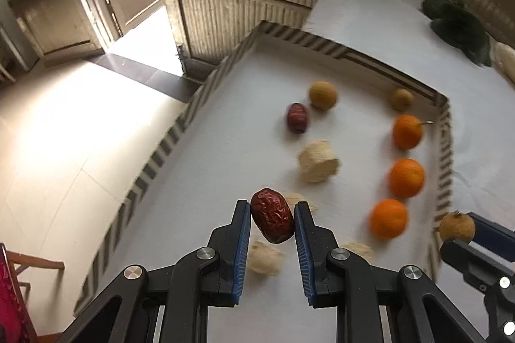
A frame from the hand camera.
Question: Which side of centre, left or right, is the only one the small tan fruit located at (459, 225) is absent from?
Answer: Left.

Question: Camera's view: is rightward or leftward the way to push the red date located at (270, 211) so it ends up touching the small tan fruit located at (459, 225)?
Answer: Rightward.

